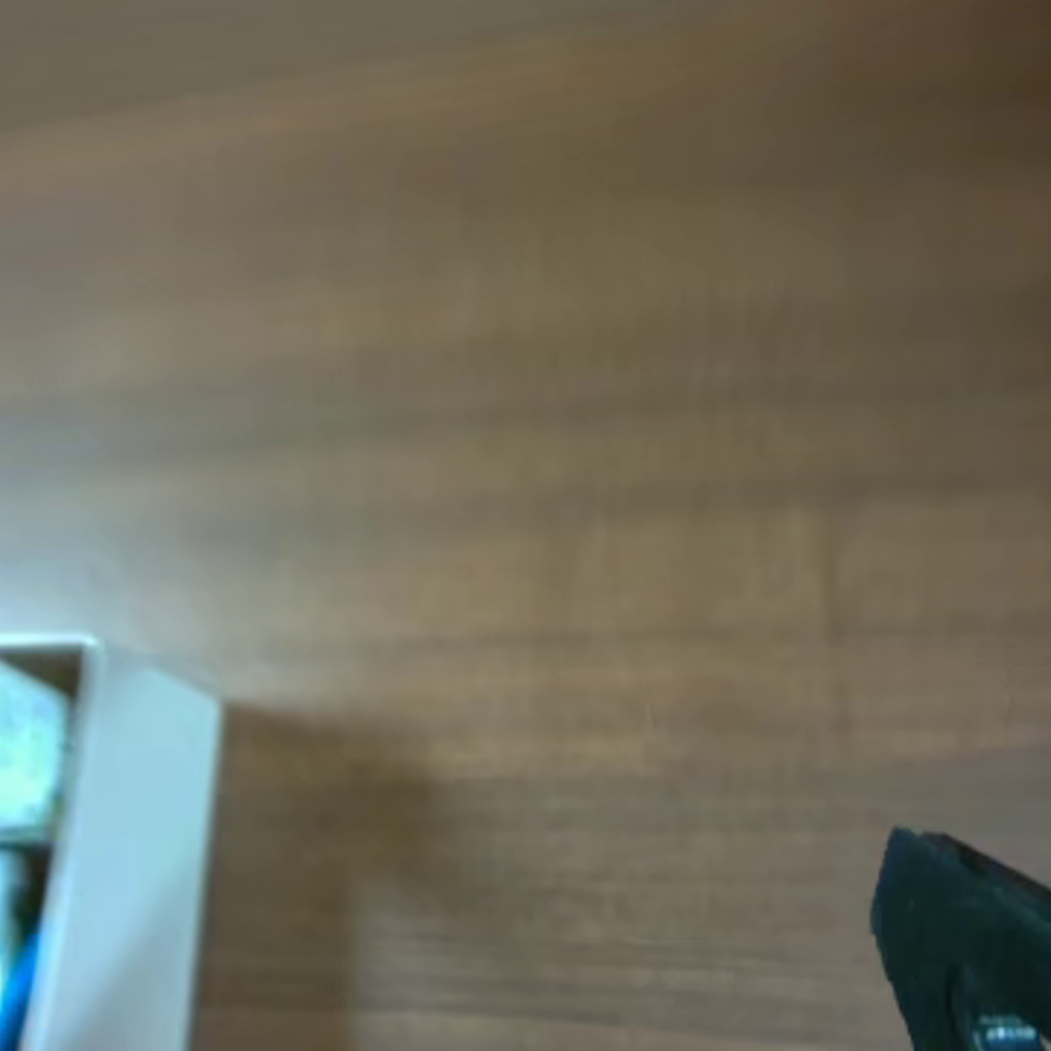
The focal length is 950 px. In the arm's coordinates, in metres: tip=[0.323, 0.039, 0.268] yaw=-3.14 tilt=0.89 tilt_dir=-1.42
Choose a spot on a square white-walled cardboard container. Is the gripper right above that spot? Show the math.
Square white-walled cardboard container: at (121, 915)
Where the gripper would land: (584, 947)
Offset right in the picture ≈ -0.145 m
Offset up in the picture ≈ 0.006 m
Picture right, in the arm's axes = (cos(yaw), sin(yaw)) = (cos(-3.14), sin(-3.14)) = (-1.000, -0.002)
Picture up, in the arm's axes = (-sin(yaw), cos(yaw)) = (0.002, -1.000)
Move = offset right * picture right + offset up * picture up = -0.145 * (-1.000, -0.002) + 0.006 * (0.002, -1.000) = (0.145, -0.006) m
Target = tip + move = (0.323, 0.039) + (0.145, -0.006) = (0.468, 0.033) m
Distance to move = sqrt(0.145^2 + (-0.006)^2) = 0.145 m
Lined up (within 0.02 m)? 0.145 >= 0.02, so no
